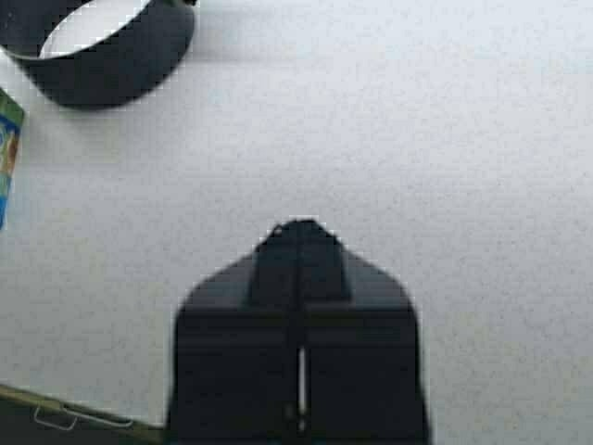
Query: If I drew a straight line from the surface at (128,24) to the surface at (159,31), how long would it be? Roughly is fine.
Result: around 0.04 m
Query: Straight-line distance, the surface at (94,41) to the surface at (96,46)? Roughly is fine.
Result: around 0.14 m
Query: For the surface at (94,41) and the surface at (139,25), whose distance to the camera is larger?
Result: the surface at (94,41)
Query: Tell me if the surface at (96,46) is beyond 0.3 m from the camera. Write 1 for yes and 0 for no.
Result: 1
